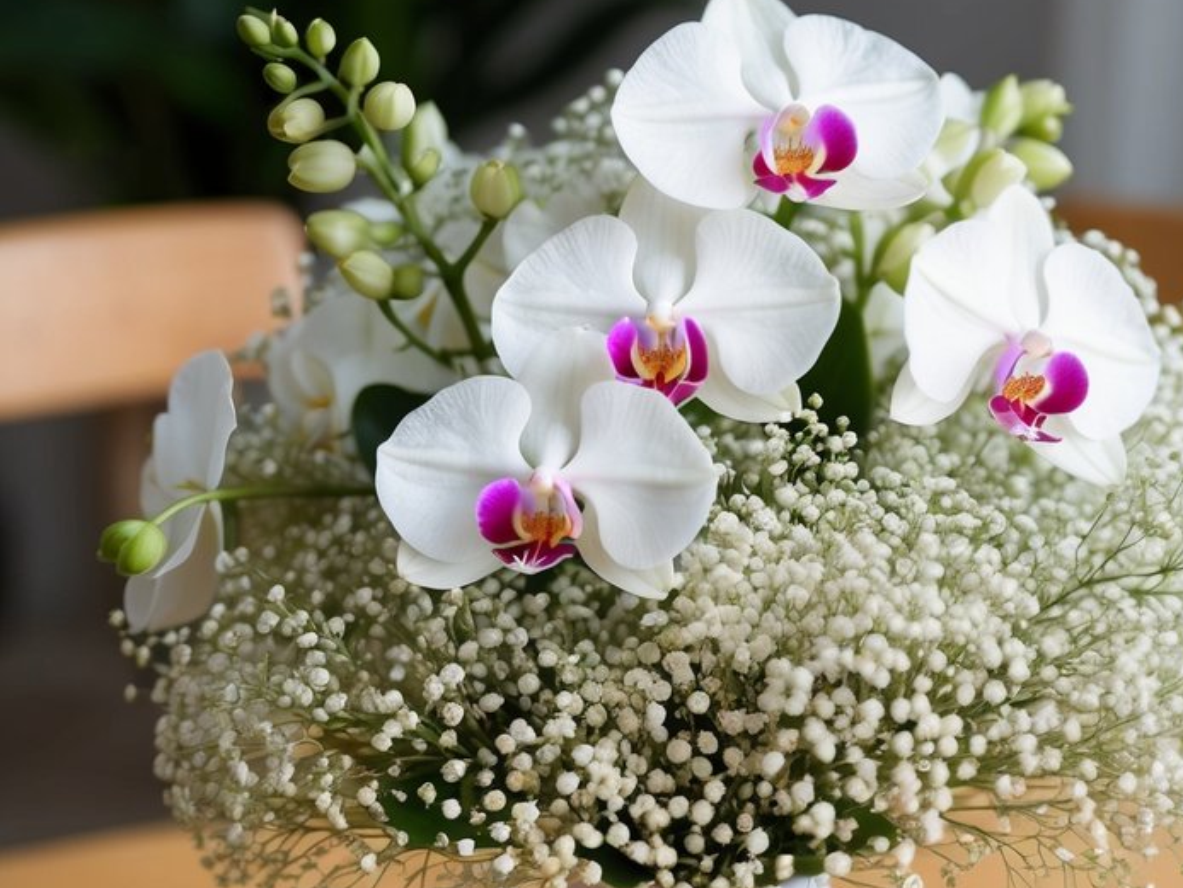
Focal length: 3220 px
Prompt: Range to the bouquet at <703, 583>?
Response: About 29.7 in from the camera.

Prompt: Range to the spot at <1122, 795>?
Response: About 30.6 in from the camera.

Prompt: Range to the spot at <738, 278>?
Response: About 30.1 in from the camera.

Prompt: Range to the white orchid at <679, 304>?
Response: About 29.9 in from the camera.

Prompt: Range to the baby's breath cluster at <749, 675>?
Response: About 29.9 in from the camera.

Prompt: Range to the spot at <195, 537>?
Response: About 31.3 in from the camera.

